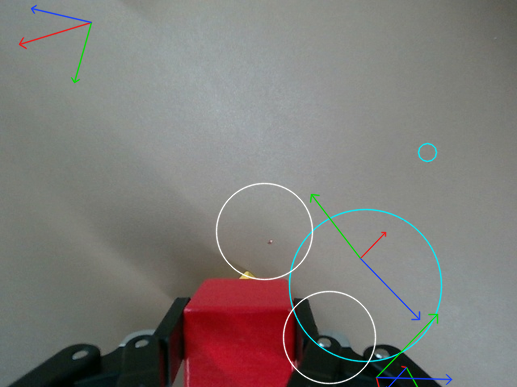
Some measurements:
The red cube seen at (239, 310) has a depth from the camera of 13.6 centimetres.
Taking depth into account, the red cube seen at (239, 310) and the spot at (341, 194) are 15.7 centimetres apart.
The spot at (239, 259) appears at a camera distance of 26.2 centimetres.
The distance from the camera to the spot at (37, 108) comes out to 24.7 centimetres.
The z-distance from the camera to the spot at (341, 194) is 26.3 centimetres.
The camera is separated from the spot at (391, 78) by 25.9 centimetres.
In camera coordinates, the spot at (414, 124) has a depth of 26.2 centimetres.
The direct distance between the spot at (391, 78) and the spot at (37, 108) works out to 28.9 centimetres.
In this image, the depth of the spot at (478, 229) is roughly 27.0 centimetres.
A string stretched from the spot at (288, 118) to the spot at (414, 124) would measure 10.7 centimetres.
